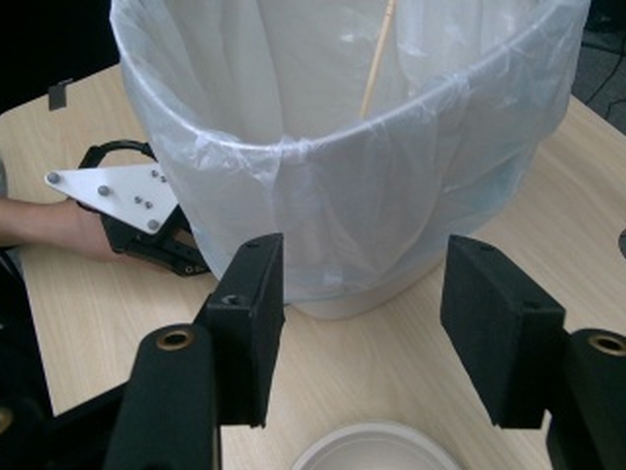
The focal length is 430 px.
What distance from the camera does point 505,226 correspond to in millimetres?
396

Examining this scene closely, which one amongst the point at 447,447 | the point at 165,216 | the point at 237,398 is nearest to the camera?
the point at 237,398

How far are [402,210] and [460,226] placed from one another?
0.08 m

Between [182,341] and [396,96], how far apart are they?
0.32 m

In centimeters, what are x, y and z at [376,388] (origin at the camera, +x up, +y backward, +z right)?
(-12.3, -33.9, 5.1)

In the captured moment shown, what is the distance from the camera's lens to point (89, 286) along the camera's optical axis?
1.357 ft

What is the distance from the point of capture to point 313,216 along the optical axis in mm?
179

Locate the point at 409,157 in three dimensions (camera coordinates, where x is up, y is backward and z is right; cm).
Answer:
(3.1, -16.9, 3.9)

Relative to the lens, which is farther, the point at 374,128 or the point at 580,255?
the point at 580,255

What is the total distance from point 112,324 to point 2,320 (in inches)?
14.68

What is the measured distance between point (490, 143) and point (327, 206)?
3.22 inches

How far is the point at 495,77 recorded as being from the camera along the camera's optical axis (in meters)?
0.17

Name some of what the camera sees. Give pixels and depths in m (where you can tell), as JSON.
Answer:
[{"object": "bowl", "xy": [378, 451], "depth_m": 0.295}, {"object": "clear plastic liner", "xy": [339, 185]}]

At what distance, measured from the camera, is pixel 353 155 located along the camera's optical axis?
0.16m

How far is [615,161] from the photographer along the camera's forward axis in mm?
418

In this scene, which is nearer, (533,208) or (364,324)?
(364,324)

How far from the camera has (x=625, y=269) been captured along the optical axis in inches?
14.31

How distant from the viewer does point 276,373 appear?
354mm
